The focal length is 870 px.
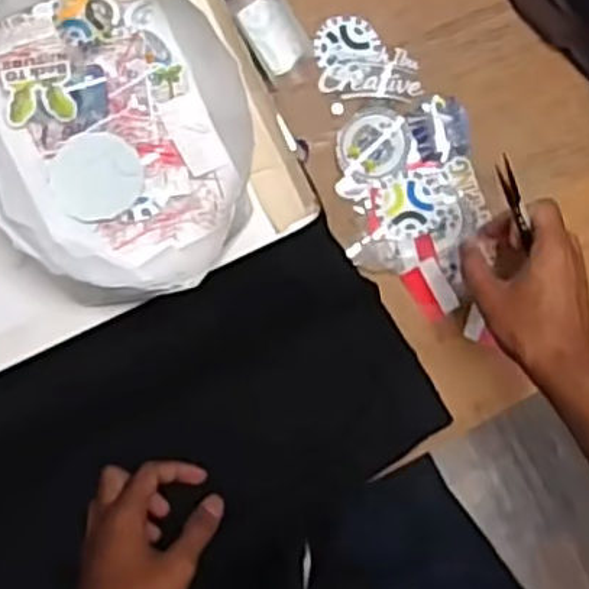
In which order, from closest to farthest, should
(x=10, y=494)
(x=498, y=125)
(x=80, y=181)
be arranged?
(x=80, y=181)
(x=10, y=494)
(x=498, y=125)

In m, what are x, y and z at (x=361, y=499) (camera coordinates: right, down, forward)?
(0.051, 0.158, 0.724)

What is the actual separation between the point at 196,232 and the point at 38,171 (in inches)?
4.00

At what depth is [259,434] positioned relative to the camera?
2.364 feet

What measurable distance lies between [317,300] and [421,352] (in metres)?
0.094

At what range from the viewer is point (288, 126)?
0.704 m

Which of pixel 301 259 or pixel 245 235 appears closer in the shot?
pixel 245 235

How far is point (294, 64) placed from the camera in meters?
0.701

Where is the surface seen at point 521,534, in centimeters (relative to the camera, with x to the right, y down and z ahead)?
(37.8, 39.3, 155.8)

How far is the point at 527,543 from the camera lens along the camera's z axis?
1.562m

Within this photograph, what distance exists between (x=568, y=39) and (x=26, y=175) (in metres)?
0.457

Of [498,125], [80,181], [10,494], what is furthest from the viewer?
[498,125]

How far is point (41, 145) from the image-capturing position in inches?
20.12

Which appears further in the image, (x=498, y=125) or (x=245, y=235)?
(x=498, y=125)

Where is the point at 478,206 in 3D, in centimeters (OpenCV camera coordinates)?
(15.1, -7.4, 72.3)

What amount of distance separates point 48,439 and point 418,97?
399mm

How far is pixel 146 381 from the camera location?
697 mm

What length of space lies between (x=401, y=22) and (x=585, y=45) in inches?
5.87

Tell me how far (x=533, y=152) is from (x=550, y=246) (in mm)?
131

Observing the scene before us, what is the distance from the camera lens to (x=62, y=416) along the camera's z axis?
668 mm

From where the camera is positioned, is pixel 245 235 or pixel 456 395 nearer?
pixel 245 235

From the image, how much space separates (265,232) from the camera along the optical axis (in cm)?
53.8

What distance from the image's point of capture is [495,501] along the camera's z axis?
1533 mm
